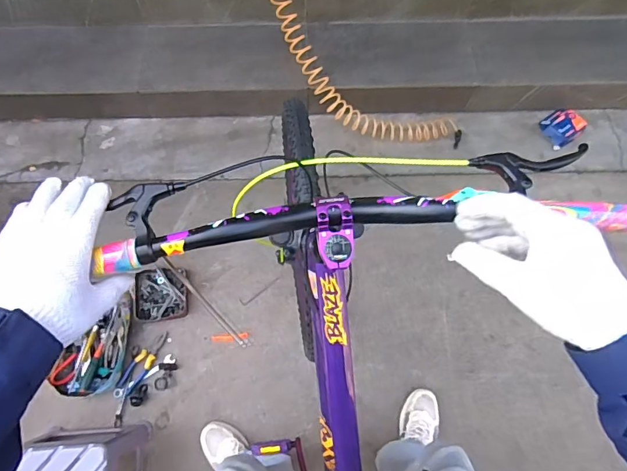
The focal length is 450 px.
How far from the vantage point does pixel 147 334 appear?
1372 millimetres

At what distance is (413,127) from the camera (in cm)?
159.4

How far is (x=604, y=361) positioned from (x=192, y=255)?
1225 mm

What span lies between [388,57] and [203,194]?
81.4cm

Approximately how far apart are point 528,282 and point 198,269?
1.182 metres

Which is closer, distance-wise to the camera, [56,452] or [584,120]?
[56,452]

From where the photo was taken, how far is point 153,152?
1564 mm

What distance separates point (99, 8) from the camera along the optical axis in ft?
4.736

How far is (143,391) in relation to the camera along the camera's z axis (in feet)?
4.363

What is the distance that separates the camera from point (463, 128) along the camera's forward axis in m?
1.643

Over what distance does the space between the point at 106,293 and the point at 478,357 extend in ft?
3.930

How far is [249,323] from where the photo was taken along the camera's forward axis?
1399 millimetres

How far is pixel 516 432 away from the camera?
134.5 cm

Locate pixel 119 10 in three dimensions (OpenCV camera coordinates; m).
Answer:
(-0.666, -0.771, 1.453)

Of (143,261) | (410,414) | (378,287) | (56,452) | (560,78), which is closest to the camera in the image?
(143,261)

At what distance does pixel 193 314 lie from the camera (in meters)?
1.415

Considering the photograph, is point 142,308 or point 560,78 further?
point 560,78

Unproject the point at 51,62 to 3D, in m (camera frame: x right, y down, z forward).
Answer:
(-0.902, -0.597, 1.466)

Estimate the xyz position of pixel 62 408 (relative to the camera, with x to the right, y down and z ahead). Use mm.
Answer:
(-690, 466, 1271)

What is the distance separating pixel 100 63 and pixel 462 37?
4.169ft

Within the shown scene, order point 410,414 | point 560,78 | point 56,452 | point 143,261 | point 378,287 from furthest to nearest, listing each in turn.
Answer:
1. point 560,78
2. point 378,287
3. point 410,414
4. point 56,452
5. point 143,261

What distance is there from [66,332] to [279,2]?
4.367 feet
